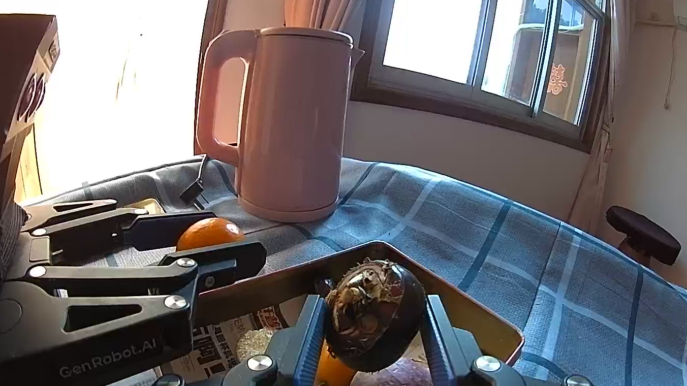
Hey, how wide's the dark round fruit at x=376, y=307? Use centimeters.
3.4cm
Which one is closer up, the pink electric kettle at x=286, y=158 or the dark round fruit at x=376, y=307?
the dark round fruit
